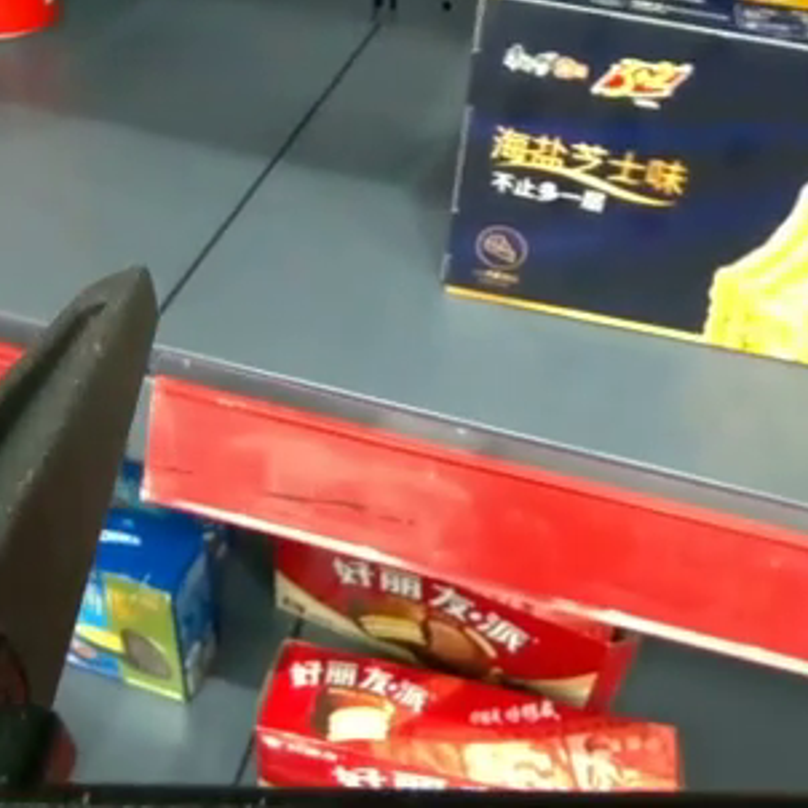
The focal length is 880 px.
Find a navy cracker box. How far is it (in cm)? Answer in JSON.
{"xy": [734, 153], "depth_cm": 27.2}
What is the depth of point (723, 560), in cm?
25.2
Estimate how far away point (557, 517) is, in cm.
25.7
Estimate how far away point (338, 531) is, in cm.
26.8
